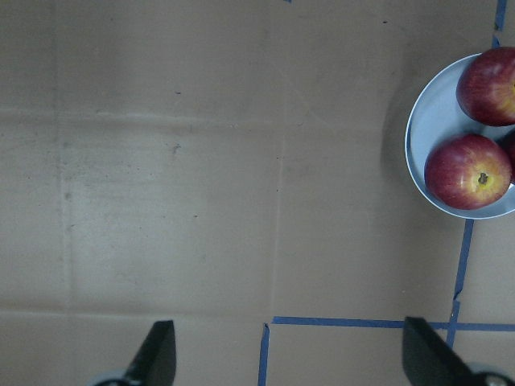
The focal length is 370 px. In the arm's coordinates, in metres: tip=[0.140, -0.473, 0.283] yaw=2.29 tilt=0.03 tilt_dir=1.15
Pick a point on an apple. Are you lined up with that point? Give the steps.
Apple: pixel (467, 173)
Going straight down, the gripper lands at: (267, 214)
Gap right in the image ≈ 0.195 m
Gap up in the image ≈ 0.051 m
Image right, in the arm's axes = (cos(yaw), sin(yaw)) = (cos(2.29), sin(2.29)) = (-0.659, 0.752)
Image up, in the arm's axes = (-sin(yaw), cos(yaw)) = (-0.752, -0.659)
Move = gap right * image right + gap up * image up = 0.195 * (-0.659, 0.752) + 0.051 * (-0.752, -0.659) = (-0.167, 0.113) m
Goal = tip + move = (0.140, -0.473) + (-0.167, 0.113) = (-0.027, -0.360) m
Distance to move = sqrt((-0.167)^2 + 0.113^2) = 0.202 m
Lined up (within 0.02 m)? 0.202 >= 0.02, so no
